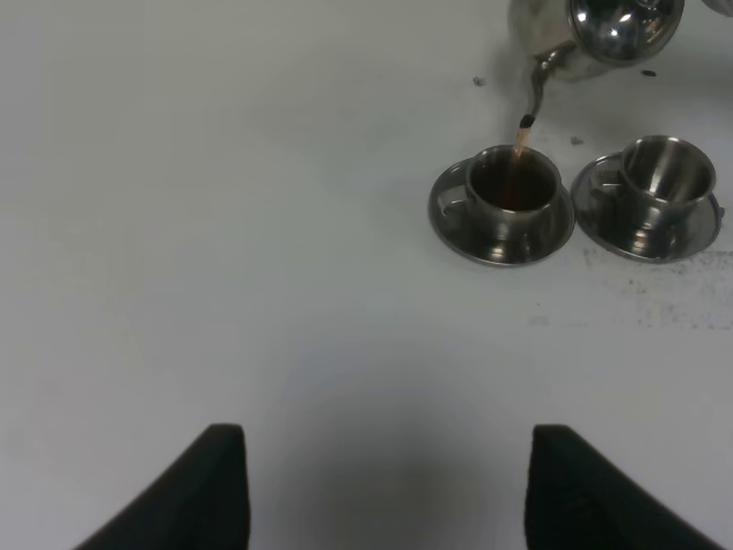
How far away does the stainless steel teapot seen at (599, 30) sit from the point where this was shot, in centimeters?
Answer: Around 37.4 cm.
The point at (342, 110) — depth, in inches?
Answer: Around 20.6 in.
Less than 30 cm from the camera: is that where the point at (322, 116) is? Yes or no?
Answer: No.
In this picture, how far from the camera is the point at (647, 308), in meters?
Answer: Around 0.426 m.
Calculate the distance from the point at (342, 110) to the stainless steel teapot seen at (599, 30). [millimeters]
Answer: Around 206 mm.
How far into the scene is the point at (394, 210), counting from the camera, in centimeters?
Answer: Around 46.8 cm.
